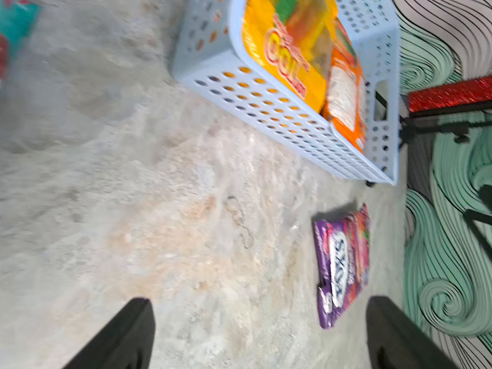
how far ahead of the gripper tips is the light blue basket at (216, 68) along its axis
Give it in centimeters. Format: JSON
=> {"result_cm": 12.2}
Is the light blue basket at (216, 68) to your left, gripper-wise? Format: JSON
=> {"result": true}
